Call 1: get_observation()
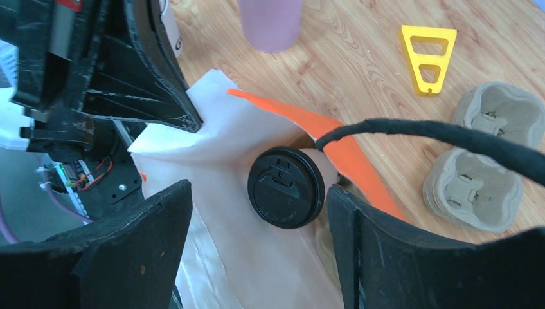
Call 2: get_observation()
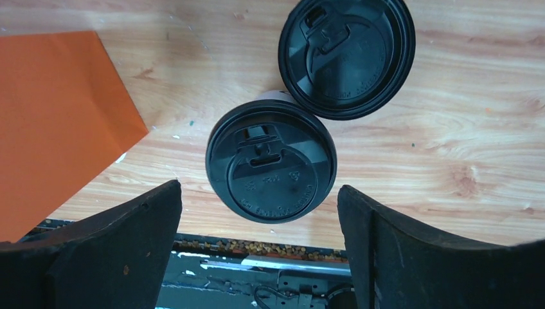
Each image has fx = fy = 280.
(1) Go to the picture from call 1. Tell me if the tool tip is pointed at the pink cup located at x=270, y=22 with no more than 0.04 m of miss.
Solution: Nope
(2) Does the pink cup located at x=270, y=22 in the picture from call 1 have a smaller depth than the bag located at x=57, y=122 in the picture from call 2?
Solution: Nope
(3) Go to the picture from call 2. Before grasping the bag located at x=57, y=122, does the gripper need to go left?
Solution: Yep
